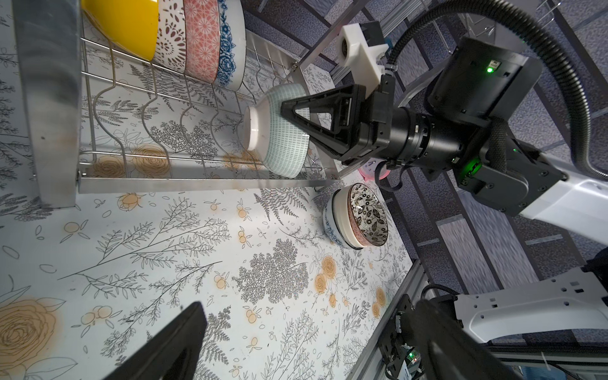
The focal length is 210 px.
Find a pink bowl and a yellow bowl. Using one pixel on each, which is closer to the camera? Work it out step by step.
Pink bowl: pixel (199, 49), depth ~ 25.5 cm
Yellow bowl: pixel (125, 20), depth ~ 20.9 cm
Depths: 20.9 < 25.5
Closer to the camera: yellow bowl
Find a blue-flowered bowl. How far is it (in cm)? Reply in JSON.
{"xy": [332, 231], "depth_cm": 39.5}
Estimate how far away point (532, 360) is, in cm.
57.4
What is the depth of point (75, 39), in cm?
10.1
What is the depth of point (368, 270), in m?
0.505
